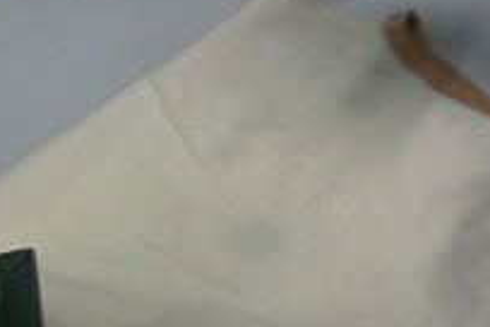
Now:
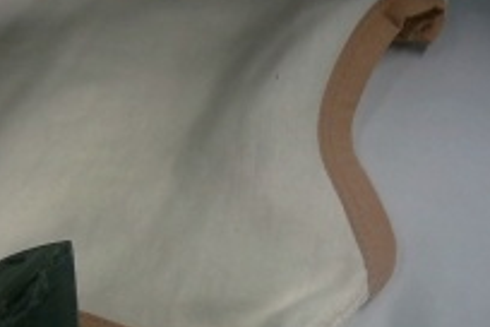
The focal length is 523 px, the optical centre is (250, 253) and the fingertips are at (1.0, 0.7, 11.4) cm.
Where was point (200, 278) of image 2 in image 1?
out of view
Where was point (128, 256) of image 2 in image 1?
out of view
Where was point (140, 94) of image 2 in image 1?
[392, 217]
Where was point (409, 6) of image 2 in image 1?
out of view
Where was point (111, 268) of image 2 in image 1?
out of view
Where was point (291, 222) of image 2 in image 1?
out of view
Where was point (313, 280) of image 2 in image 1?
out of view
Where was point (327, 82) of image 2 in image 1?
out of view
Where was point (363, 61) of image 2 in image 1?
out of view
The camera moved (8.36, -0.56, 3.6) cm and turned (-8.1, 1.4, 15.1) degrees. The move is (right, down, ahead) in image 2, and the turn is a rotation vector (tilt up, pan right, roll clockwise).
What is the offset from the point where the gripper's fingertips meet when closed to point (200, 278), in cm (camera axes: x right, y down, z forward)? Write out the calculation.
Same point in image 1: out of view, so can't triangulate
Depth ≈ 14.3 cm
Right of the camera = (x - centre x) * depth / focal length = (200 - 250) * 14.3 / 523 = -1.4 cm
Down from the camera = (y - centre y) * depth / focal length = (278 - 253) * 14.3 / 523 = 0.7 cm
Offset = (right, down, depth) - fingertips = (-1.4, 0.7, 14.3) - (1.0, 0.7, 11.4) = (-2.4, 0.0, 2.9) cm
Is that point where the fingertips would close? no
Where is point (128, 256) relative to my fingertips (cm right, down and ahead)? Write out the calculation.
Same point in image 1: out of view, so can't triangulate
Depth ≈ 14.7 cm
Right of the camera = (x - centre x) * depth / focal length = (128 - 250) * 14.7 / 523 = -3.4 cm
Down from the camera = (y - centre y) * depth / focal length = (256 - 253) * 14.7 / 523 = 0.1 cm
Offset = (right, down, depth) - fingertips = (-3.4, 0.1, 14.7) - (1.0, 0.7, 11.4) = (-4.4, -0.6, 3.3) cm
Is that point where the fingertips would close? no
